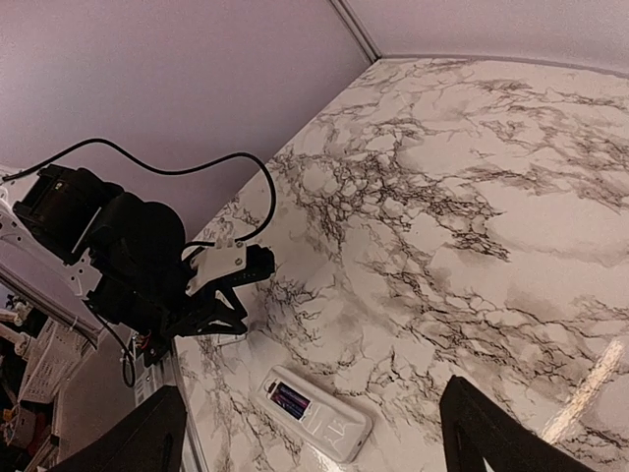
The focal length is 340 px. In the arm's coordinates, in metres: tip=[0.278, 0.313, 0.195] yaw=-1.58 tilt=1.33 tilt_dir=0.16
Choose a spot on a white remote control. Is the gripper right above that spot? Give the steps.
White remote control: pixel (317, 417)
Spot straight below the gripper: (451, 454)
Offset right in the image: about -0.104 m
Offset up in the image: about 0.051 m
Image right, in the arm's axes = (cos(yaw), sin(yaw)) = (cos(-1.58), sin(-1.58)) = (-0.009, -1.000)
Image up, in the arm's axes = (-sin(yaw), cos(yaw)) = (1.000, -0.009)
Move = offset right * image right + offset up * image up = -0.104 * (-0.009, -1.000) + 0.051 * (1.000, -0.009) = (0.052, 0.104) m
Target = tip + move = (0.278, 0.313) + (0.052, 0.104) = (0.330, 0.417) m
Distance to move = sqrt(0.052^2 + 0.104^2) = 0.116 m
Lined up (within 0.02 m)? 0.116 >= 0.02, so no
